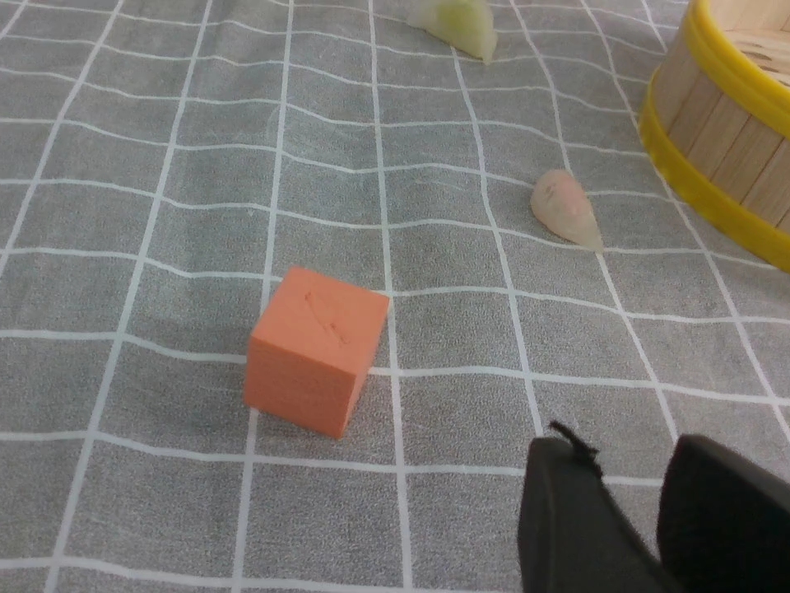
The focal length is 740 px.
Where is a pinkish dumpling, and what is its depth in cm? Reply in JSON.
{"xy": [566, 210], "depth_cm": 33.4}
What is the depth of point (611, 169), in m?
0.366
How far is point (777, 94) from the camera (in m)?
0.310
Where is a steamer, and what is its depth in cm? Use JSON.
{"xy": [751, 156], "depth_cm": 32.6}
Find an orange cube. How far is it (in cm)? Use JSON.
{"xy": [314, 349], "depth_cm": 21.0}
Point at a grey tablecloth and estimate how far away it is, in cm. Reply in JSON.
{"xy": [10, 246], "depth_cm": 27.3}
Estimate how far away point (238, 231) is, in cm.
29.6
